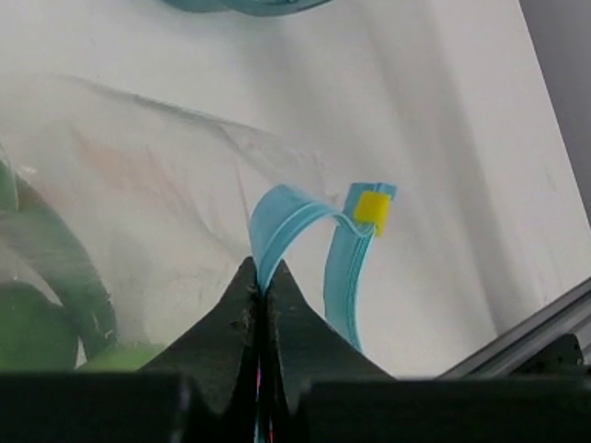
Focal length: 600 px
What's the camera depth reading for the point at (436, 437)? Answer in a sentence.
From where the picture was taken, the point at (436, 437) is about 0.033 meters away.

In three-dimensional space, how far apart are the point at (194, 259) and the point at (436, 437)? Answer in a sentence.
The point at (436, 437) lies at a distance from the point at (194, 259) of about 0.385 meters.

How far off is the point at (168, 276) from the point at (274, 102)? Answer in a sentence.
Going straight from the point at (274, 102) to the point at (168, 276) covers 0.173 meters.

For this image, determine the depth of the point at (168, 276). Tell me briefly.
The point at (168, 276) sits 0.394 meters from the camera.

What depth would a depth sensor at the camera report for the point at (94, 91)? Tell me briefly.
The point at (94, 91) sits 0.384 meters from the camera.

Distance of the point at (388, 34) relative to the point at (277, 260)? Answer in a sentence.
The point at (277, 260) and the point at (388, 34) are 0.512 meters apart.

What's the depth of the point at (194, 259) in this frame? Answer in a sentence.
The image puts the point at (194, 259) at a depth of 0.410 meters.

